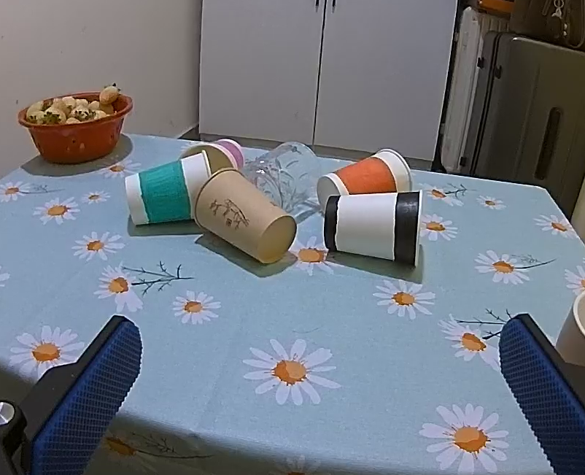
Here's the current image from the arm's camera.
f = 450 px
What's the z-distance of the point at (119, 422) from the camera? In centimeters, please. 26.4 centimetres.
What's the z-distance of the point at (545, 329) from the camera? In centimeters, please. 34.8 centimetres.
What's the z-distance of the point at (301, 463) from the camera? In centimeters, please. 24.8 centimetres.
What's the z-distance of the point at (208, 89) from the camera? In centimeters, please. 179.1 centimetres.
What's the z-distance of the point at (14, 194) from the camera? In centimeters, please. 51.0 centimetres.
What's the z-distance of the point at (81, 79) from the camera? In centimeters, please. 106.0 centimetres.
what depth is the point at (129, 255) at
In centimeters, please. 42.0 centimetres.
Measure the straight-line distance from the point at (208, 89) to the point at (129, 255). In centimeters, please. 152.5 centimetres.
